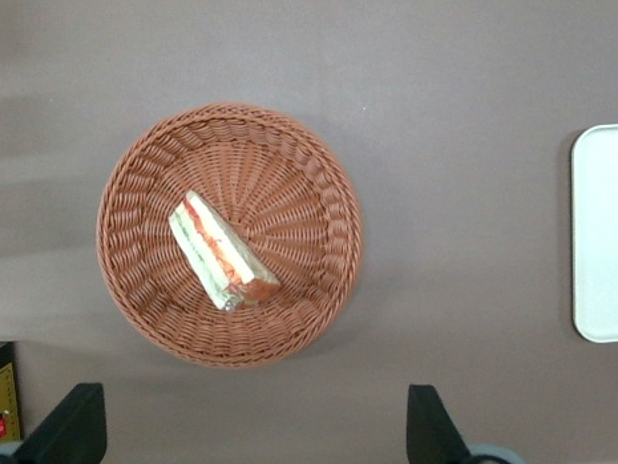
the point at (x=246, y=383) depth from viewpoint: 64.2 cm
camera range to the point at (x=297, y=411): 64.8 cm
the point at (x=352, y=130) depth from viewpoint: 60.9 cm
depth of the point at (x=285, y=226): 61.1 cm
est. distance the point at (x=352, y=130) to the point at (x=297, y=411): 35.3 cm
the point at (x=445, y=293) distance from viewpoint: 63.5 cm
the point at (x=172, y=146) distance from viewpoint: 58.0 cm
